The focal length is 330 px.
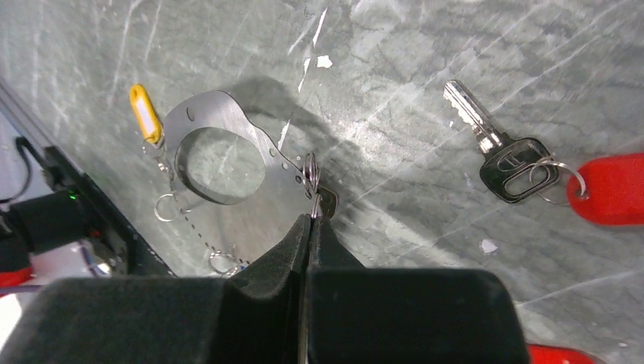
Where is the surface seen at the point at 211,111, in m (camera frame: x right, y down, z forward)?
(-0.070, -0.042, 0.197)

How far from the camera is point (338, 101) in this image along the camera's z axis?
16.1 centimetres

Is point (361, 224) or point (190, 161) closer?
point (361, 224)

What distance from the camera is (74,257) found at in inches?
19.03

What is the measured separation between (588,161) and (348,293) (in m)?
0.114

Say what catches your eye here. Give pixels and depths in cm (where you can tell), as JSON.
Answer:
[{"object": "small split ring", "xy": [310, 168]}, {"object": "key", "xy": [486, 144], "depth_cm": 12.7}]

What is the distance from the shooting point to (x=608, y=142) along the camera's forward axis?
0.107m

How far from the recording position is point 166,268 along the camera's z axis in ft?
1.083

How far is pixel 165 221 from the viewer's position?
302mm

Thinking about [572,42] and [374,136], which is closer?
[572,42]

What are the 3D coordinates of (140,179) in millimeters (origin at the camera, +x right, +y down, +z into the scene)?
(-177, -1, 308)

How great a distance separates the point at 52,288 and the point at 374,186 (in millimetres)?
140

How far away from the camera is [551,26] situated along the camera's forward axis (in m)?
0.107

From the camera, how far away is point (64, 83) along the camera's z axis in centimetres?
34.6

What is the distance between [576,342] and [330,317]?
0.149m

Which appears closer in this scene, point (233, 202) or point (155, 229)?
point (233, 202)

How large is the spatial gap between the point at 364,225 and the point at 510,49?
101mm

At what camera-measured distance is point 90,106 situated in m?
0.325
